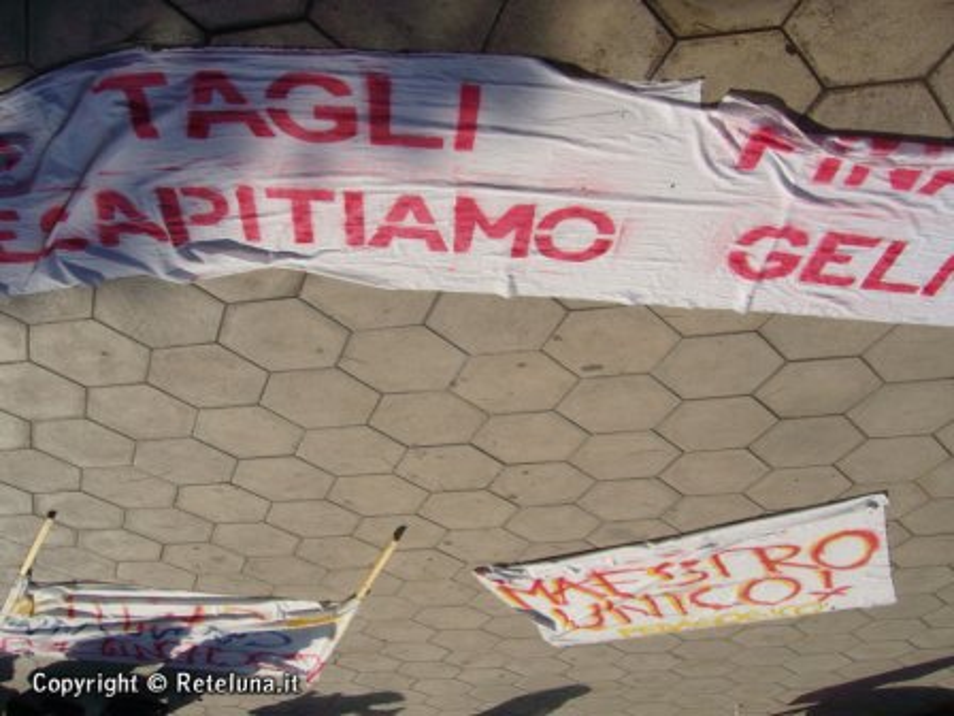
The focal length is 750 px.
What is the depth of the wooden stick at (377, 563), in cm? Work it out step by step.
Edges: (405, 524), (357, 600)
Real span ~ 27.2 cm
Span in pixels = sqrt((405 - 357)**2 + (600 - 524)**2) = 90 px
Distance from the camera = focal length * real span / span in pixels = 750 * 27.2 / 90 = 226.7 cm
